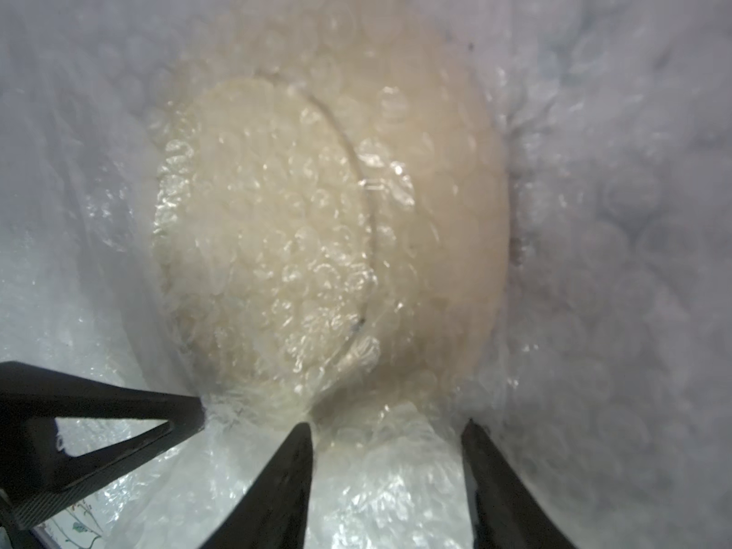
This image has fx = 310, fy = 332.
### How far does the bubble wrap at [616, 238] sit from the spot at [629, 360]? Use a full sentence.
The direct distance between the spot at [629, 360] and the bubble wrap at [616, 238] works out to 2.9 cm.

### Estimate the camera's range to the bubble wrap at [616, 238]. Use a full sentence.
The depth at the bubble wrap at [616, 238] is 7.2 cm.

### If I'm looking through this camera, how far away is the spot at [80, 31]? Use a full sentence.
The camera is separated from the spot at [80, 31] by 17.5 cm.

